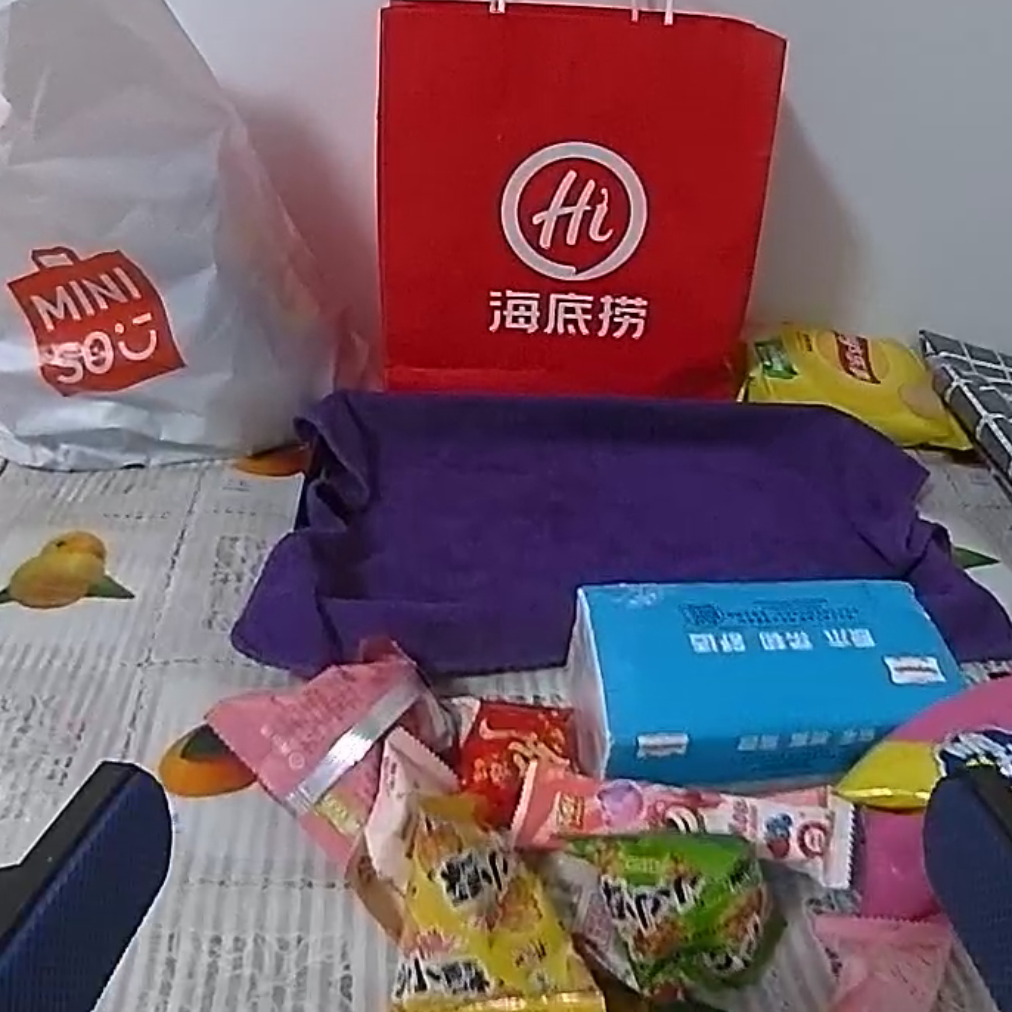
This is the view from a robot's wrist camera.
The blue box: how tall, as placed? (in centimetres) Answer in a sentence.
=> The blue box stands 5.9 cm high.
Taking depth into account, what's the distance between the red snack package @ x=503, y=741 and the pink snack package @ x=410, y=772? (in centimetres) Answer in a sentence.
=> The direct distance between the red snack package @ x=503, y=741 and the pink snack package @ x=410, y=772 works out to 4.1 cm.
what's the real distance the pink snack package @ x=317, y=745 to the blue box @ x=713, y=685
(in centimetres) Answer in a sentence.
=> Going straight from the pink snack package @ x=317, y=745 to the blue box @ x=713, y=685 covers 14.6 cm.
